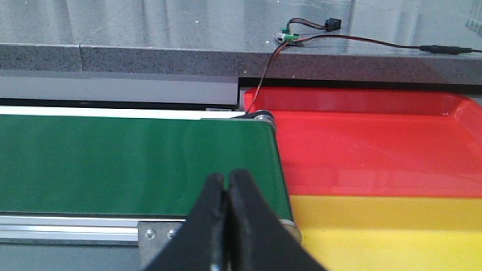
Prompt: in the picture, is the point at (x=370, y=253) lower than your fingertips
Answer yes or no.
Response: Yes.

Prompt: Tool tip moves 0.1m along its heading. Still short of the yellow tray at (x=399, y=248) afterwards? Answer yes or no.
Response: Yes

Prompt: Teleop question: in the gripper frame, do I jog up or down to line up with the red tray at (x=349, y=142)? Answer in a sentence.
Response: In the gripper's frame, the vertical direction toward the red tray at (x=349, y=142) is down.

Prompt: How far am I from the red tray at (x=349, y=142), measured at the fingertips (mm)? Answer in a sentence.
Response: The red tray at (x=349, y=142) lies roughly 436mm from the fingertips.

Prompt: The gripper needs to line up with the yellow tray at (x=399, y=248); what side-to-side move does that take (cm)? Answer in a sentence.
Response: The lateral move that lines the hand up with the yellow tray at (x=399, y=248) is 14.6cm right.

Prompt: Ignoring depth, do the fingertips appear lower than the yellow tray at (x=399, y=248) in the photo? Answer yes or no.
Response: No.

